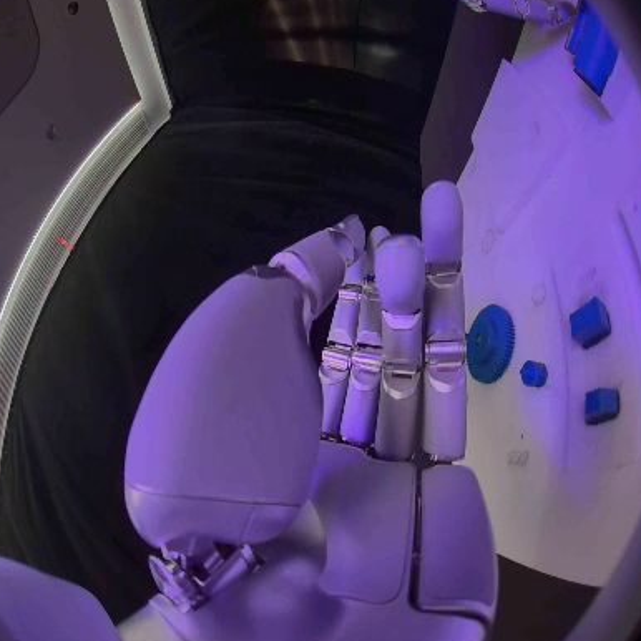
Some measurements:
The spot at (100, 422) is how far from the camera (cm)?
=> Looks like 56 centimetres.
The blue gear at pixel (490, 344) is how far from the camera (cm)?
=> Looks like 17 centimetres.
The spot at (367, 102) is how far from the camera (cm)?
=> Looks like 95 centimetres.
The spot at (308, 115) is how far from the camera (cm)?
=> Looks like 103 centimetres.
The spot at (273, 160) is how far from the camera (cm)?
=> Looks like 92 centimetres.
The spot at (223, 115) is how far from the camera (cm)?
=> Looks like 111 centimetres.
